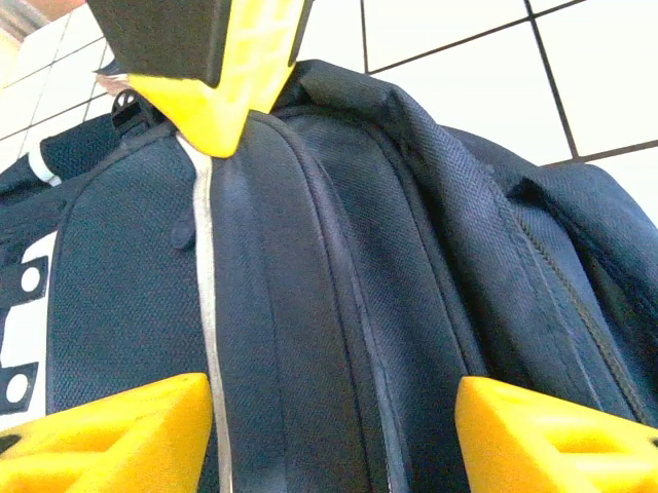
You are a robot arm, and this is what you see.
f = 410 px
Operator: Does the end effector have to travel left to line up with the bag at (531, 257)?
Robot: no
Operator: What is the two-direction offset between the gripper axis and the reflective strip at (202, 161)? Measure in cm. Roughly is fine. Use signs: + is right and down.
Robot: [-5, -3]
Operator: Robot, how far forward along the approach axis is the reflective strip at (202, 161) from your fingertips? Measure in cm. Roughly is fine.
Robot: 9
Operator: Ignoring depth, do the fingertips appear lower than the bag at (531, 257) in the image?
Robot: yes
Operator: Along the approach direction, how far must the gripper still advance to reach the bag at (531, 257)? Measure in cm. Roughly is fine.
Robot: 2
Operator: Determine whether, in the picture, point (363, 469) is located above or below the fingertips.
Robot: below
